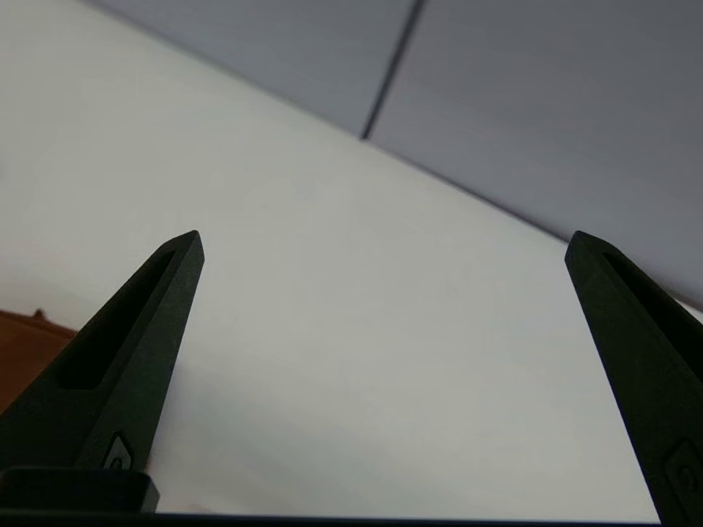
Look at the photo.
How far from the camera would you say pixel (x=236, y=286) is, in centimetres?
36.1 centimetres
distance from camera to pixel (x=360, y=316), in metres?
0.374 metres
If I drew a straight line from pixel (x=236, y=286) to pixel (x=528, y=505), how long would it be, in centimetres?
27.7 centimetres
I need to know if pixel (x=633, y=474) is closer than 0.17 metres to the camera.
no
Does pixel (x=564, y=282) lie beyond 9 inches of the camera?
yes
